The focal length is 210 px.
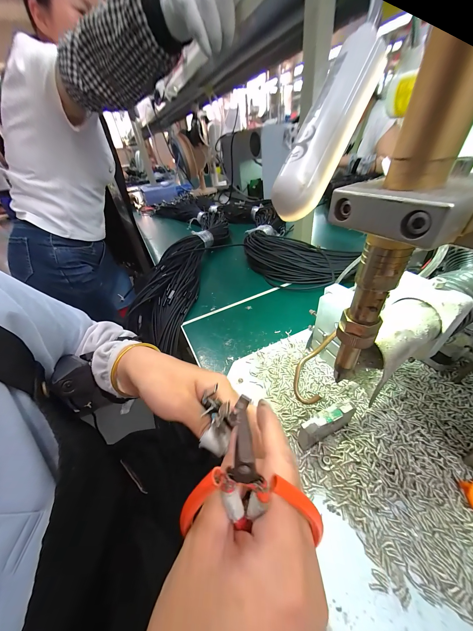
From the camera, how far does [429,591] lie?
0.422ft

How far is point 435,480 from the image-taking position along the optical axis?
0.541 ft

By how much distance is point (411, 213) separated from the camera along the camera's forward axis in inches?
2.50

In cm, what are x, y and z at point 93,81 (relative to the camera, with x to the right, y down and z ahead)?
(-25.1, -41.1, 36.8)

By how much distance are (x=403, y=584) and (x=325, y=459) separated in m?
0.072

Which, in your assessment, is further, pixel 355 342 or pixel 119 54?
pixel 119 54

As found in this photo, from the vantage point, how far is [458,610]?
0.403 ft

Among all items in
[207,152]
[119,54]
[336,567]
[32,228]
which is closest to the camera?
[336,567]

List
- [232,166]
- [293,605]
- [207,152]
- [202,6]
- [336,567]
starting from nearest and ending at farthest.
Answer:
[293,605] → [336,567] → [202,6] → [232,166] → [207,152]

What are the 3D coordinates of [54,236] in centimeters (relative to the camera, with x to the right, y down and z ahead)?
(-52.7, -22.9, 60.8)

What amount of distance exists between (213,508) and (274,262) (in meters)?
0.404

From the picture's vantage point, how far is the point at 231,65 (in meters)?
0.842

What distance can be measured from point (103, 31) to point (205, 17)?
0.675ft

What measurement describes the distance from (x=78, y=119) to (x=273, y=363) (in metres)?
0.700

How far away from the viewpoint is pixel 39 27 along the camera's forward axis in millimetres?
501

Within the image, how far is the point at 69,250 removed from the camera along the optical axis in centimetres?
64.3

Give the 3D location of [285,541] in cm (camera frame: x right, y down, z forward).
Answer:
(2.0, 9.1, 8.5)

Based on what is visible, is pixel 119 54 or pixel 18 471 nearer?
pixel 18 471

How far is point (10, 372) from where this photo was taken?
150mm

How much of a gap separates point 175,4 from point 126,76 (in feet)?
0.541

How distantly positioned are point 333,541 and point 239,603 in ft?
0.372

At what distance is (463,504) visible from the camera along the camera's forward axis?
0.154 metres

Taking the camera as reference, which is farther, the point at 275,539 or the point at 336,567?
the point at 336,567
